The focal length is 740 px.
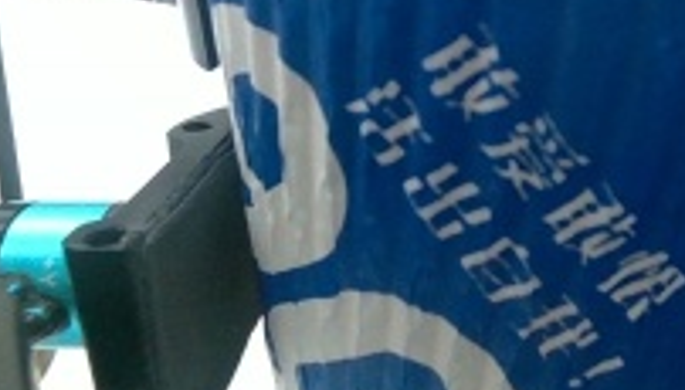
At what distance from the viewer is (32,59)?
443 millimetres

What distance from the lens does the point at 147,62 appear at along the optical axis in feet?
1.475

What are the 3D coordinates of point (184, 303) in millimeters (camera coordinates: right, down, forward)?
(-15, 11, 77)

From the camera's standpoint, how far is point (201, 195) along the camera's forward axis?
0.078 m

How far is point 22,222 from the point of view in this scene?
3.38 inches

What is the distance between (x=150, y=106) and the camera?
15.91 inches

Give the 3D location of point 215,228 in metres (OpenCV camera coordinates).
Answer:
(-0.013, 0.003, 0.081)

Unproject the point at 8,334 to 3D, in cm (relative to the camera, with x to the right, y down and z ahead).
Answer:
(-2.7, 1.1, 6.7)

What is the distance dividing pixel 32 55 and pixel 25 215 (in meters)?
0.392

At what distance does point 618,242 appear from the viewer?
62mm

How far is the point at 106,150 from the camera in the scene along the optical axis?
36.4 centimetres

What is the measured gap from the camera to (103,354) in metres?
0.075

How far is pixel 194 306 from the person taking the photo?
7.9cm
